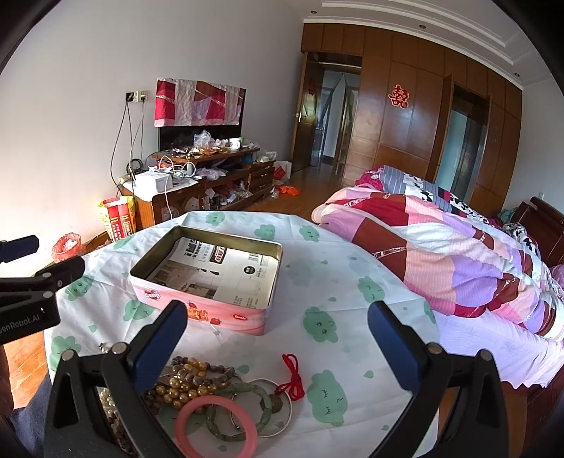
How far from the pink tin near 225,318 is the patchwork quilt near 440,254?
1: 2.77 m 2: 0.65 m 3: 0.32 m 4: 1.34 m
2: 0.65 m
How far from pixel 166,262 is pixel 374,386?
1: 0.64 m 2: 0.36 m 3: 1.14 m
2: 0.36 m
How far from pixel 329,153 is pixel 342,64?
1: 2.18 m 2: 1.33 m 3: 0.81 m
1: 2.18 m
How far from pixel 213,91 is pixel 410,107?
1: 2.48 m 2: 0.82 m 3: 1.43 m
1: 2.48 m
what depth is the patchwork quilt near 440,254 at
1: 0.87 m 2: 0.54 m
2: 0.54 m
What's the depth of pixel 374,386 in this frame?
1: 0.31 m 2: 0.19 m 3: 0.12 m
2: 0.19 m
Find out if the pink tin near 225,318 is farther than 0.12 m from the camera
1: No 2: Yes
2: Yes
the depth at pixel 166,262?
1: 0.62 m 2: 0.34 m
2: 0.34 m
